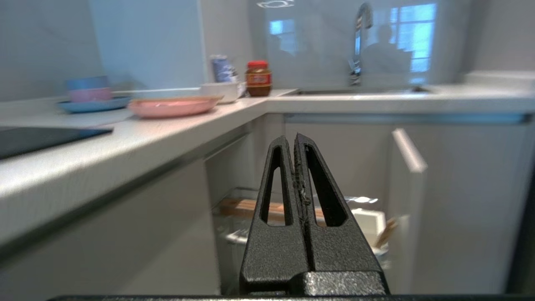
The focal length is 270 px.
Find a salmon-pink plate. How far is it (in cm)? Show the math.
Position in the image: (156, 108)
Edges: (130, 109), (215, 105)
Span in the image = √((215 − 130)² + (109 − 105)²) = 85 px
Real span ≈ 16.9 cm
Distance = focal length × real span / span in the image = 270 × 16.9 / 85 = 53.7 cm
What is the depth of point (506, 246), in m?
0.768
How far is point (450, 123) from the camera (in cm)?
71.6
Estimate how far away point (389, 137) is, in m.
0.775
